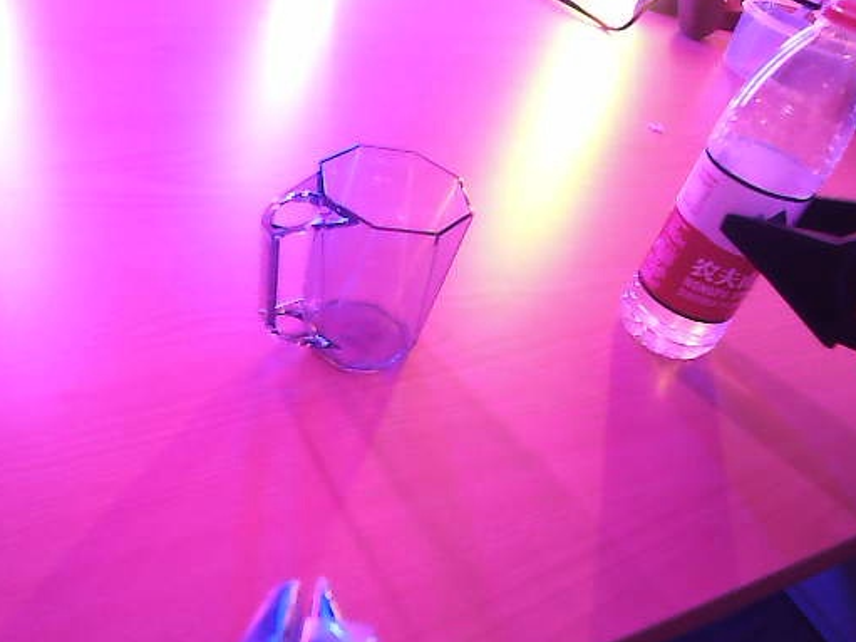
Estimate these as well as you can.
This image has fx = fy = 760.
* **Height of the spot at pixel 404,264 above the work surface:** 83 mm.
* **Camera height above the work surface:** 296 mm.
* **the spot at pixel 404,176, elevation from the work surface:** 93 mm.
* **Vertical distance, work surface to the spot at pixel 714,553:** 0 mm.
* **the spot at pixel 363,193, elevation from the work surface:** 87 mm.
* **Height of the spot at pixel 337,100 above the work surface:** 0 mm.
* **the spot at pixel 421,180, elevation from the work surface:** 94 mm.
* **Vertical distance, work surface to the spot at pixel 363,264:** 79 mm.
